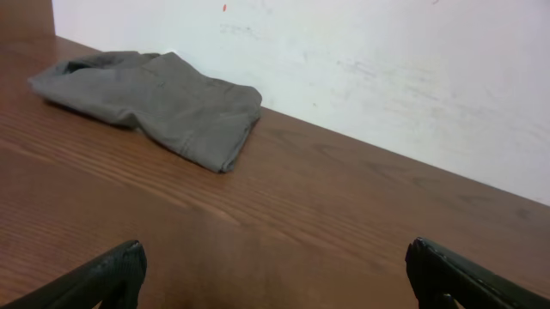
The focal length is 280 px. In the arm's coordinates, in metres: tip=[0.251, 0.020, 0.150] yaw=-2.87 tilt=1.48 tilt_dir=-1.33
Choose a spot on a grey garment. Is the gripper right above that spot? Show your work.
Grey garment: pixel (143, 91)
Spot straight below the gripper: below the image
Error right in the image ~ -0.174 m
Error up in the image ~ 0.349 m
Image right, in the arm's axes = (cos(yaw), sin(yaw)) = (cos(-2.87), sin(-2.87)) = (-0.963, -0.268)
Image up, in the arm's axes = (-sin(yaw), cos(yaw)) = (0.268, -0.963)
Move = error right * image right + error up * image up = -0.174 * (-0.963, -0.268) + 0.349 * (0.268, -0.963) = (0.261, -0.289) m
New position = tip + move = (0.251, 0.020) + (0.261, -0.289) = (0.512, -0.269) m
Length of the move = sqrt(0.261**2 + (-0.289)**2) = 0.389 m
Lined up (within 0.02 m)? 0.389 >= 0.02, so no
